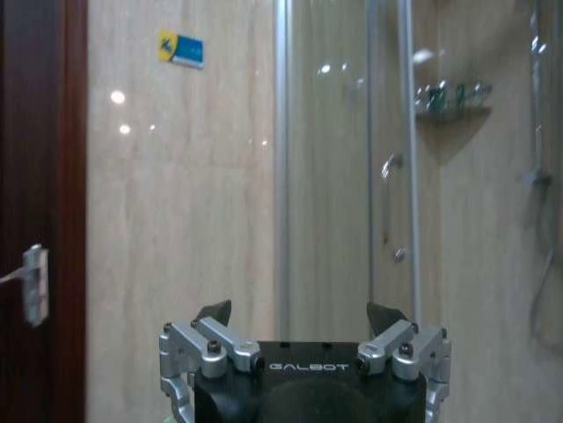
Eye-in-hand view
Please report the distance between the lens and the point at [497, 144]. Looking through the camera, the point at [497, 144] is about 1.151 meters away.
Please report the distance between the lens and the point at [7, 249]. Looking through the camera, the point at [7, 249] is about 0.703 meters away.
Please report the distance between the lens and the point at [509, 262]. Looking through the camera, the point at [509, 262] is about 1.099 meters away.
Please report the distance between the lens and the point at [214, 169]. Looking through the camera, the point at [214, 169] is about 0.847 meters away.
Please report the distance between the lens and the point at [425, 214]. Looking through the camera, the point at [425, 214] is about 1.282 meters away.
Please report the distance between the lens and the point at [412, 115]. Looking through the camera, the point at [412, 115] is about 0.573 meters away.
